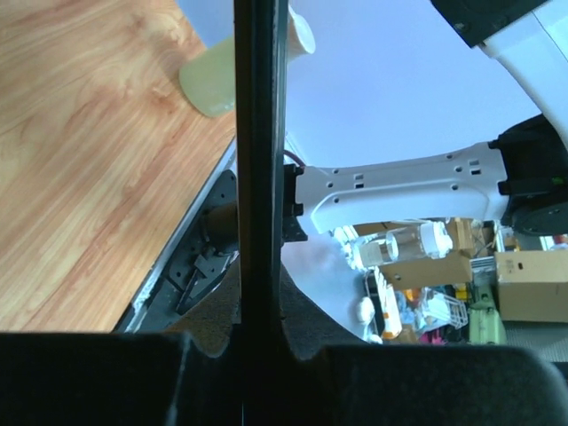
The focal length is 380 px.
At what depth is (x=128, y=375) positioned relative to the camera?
31 millimetres

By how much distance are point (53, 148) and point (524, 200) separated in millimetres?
434

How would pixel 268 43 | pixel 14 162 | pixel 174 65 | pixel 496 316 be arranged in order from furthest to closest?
pixel 496 316
pixel 174 65
pixel 14 162
pixel 268 43

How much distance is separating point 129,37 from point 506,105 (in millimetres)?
563

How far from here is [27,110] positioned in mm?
341

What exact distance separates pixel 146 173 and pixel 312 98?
363mm

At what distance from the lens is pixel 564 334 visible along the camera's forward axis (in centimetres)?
380.2

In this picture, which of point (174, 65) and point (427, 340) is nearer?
point (174, 65)

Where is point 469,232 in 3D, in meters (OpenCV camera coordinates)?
(1.483, 0.154, 3.164)

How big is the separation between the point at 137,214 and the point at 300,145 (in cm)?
42.7

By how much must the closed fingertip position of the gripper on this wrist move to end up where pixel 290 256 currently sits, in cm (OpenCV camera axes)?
(2.0, 5.6, 50.9)

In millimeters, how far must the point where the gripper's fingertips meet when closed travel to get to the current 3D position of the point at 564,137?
257

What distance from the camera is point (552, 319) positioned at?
12.296ft

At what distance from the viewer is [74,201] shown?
1.180ft

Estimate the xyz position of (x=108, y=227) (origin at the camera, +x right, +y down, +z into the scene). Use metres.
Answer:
(-0.182, 0.015, 0.386)

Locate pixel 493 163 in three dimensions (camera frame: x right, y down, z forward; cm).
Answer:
(18.9, -4.5, 35.7)

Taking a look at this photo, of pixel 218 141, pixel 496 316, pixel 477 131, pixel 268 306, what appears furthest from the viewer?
pixel 496 316

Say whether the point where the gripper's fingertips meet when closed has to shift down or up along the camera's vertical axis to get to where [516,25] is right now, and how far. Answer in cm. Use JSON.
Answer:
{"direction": "up", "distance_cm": 11.2}

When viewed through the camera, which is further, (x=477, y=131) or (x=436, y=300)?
(x=436, y=300)

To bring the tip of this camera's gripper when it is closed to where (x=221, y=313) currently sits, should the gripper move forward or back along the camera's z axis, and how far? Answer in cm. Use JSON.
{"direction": "back", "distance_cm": 6.2}

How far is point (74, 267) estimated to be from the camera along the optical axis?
1.136 feet

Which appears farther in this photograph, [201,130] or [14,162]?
[201,130]

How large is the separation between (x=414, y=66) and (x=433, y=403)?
2.151ft

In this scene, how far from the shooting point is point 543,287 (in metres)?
3.559

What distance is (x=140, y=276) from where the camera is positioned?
15.92 inches

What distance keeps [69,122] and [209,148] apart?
0.673ft

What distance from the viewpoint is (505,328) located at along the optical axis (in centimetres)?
406.1
